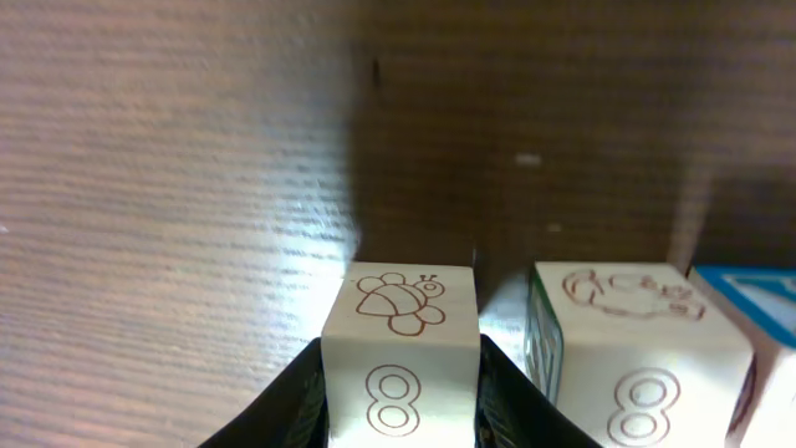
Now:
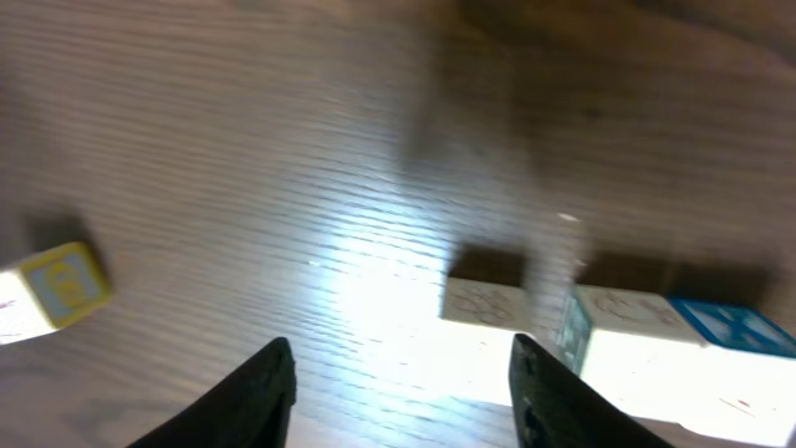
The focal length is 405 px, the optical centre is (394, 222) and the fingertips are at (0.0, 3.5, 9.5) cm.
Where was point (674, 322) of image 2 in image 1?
[701, 311]
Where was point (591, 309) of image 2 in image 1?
[558, 302]
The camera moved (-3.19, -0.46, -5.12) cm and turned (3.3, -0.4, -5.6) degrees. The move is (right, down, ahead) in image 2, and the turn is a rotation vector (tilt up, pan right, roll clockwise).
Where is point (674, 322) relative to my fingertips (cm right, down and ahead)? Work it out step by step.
In image 1: (701, 311)
Lens distortion: small
Corrected for the turn = (701, 311) rotated by (-3.3, 0.4, 5.6) degrees = (699, 367)
Shift in y = 367 - 322 = 45 px
Pixels from centre = 367 - 222 = 145 px
Depth = (focal length * move down - pixels from centre * move ahead) / shift = (405 * (-0.46) - 145 * (-5.12)) / 45 = (-186.3 - (-742.4)) / 45 = 556.1 / 45 = 12.4 cm
Right of the camera = (x - centre x) * depth / focal length = (674 - 394) * 12.4 / 405 = 8.6 cm
Down from the camera = (y - centre y) * depth / focal length = (322 - 222) * 12.4 / 405 = 3.1 cm
From the fingertips = (right, down, depth) - fingertips = (8.6, 3.1, 12.4) - (0.0, 3.5, 9.5) = (8.6, -0.4, 2.9) cm
Would the fingertips close on that exact spot? no
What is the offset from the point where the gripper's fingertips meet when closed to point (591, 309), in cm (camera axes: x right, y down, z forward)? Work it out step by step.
In image 1: (558, 302)
Lens distortion: small
Corrected for the turn = (558, 302) rotated by (-3.3, 0.4, 5.6) degrees = (554, 343)
Shift in x = 554 - 591 = -37 px
Pixels from centre = 554 - 394 = 160 px
Depth = (focal length * move right - pixels from centre * move ahead) / shift = (405 * (-3.19) - 160 * (-5.12)) / (-37) = (-1291.95 - (-819.2)) / (-37) = -472.75 / (-37) = 12.8 cm
Right of the camera = (x - centre x) * depth / focal length = (591 - 394) * 12.8 / 405 = 6.2 cm
Down from the camera = (y - centre y) * depth / focal length = (309 - 222) * 12.8 / 405 = 2.7 cm
From the fingertips = (right, down, depth) - fingertips = (6.2, 2.7, 12.8) - (0.0, 3.5, 9.5) = (6.2, -0.8, 3.3) cm
Would the fingertips close on that exact spot? no
